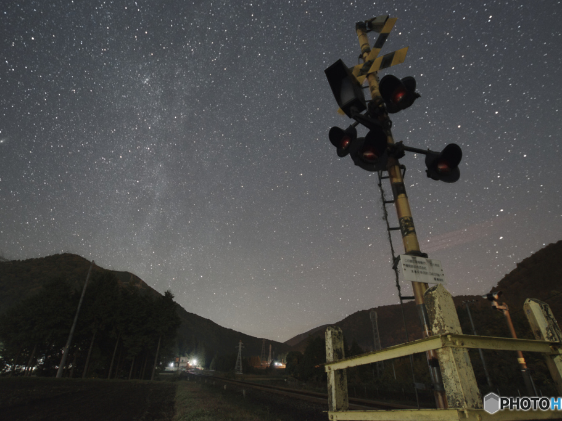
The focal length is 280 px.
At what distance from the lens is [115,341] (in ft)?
145

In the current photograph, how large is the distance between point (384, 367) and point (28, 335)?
5150 cm

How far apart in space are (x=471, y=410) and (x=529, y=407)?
1027mm

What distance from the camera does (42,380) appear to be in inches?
1032

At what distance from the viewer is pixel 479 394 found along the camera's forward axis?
2240mm

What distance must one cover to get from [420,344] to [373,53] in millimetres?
5106

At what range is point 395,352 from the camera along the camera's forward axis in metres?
2.80

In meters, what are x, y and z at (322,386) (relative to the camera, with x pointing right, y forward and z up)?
(6.14, 41.02, -25.75)

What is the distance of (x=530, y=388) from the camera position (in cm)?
1022

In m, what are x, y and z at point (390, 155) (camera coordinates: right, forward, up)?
(1.85, 4.72, 0.94)

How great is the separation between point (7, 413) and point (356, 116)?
17.4m

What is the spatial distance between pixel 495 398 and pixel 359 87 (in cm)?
426

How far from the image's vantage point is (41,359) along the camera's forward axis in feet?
139

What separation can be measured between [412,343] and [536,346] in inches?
52.0

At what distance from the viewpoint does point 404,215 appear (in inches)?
171

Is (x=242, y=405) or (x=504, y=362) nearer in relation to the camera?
(x=242, y=405)

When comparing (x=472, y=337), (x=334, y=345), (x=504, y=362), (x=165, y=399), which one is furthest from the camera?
(x=504, y=362)

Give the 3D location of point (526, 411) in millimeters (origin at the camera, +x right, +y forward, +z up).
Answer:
(2065, 2378, -1687)

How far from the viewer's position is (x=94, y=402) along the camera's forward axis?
16.4 metres

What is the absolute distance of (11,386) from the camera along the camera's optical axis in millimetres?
20439

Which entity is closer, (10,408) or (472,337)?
(472,337)

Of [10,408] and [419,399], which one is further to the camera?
[419,399]

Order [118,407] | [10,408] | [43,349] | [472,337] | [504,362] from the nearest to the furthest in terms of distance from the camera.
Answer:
[472,337], [10,408], [118,407], [504,362], [43,349]
